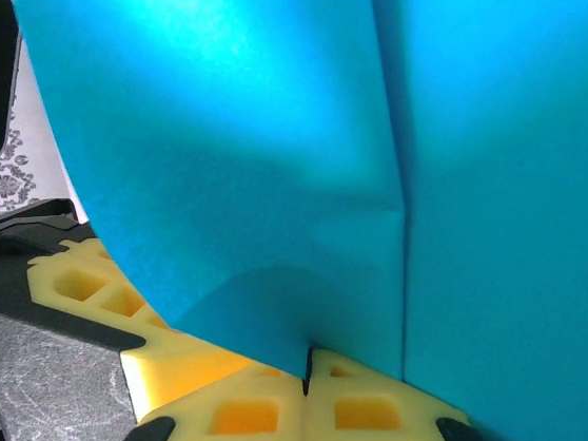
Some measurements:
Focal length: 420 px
In the wrist camera image, what side-to-side and up-down translation aligns the tool tip with the sheet at column 286, row 137? Answer in millimetres. Answer in a sentence. Lining up the fingers on the sheet at column 286, row 137 means moving them 4 mm to the left and 56 mm up.
